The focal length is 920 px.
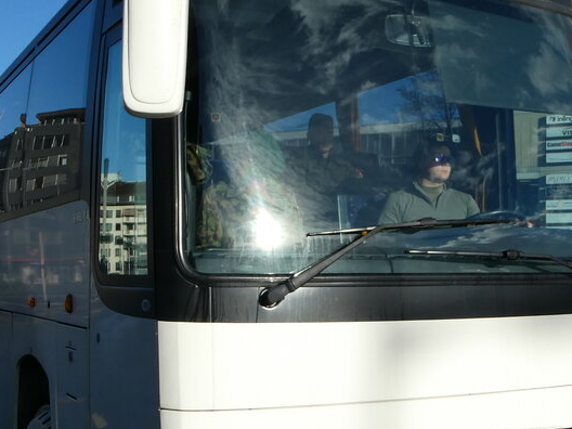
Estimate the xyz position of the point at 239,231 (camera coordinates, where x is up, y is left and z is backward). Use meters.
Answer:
(-0.06, 0.17, -3.37)

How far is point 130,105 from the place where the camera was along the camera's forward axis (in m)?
3.13

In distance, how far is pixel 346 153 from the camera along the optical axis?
11.8ft

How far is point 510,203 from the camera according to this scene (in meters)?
3.88

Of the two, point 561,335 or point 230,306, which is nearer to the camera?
point 230,306

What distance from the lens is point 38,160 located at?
514 cm

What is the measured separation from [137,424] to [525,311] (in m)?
1.62

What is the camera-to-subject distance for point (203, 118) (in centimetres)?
343

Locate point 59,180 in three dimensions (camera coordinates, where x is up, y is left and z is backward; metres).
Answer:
(0.17, 1.13, -4.62)

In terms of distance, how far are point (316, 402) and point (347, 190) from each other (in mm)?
824

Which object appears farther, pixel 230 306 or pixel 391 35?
pixel 391 35

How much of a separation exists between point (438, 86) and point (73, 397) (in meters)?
2.16

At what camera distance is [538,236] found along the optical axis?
12.7 feet

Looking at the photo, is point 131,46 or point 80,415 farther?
point 80,415

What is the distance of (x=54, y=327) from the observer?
4.59 meters

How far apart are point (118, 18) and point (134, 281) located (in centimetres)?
119

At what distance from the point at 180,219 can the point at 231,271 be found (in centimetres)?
27

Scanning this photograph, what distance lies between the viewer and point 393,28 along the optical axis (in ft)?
12.8

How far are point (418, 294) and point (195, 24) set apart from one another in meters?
1.34

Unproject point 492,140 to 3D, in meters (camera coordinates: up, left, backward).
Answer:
(0.32, -0.89, -3.94)

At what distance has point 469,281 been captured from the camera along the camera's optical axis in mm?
3624
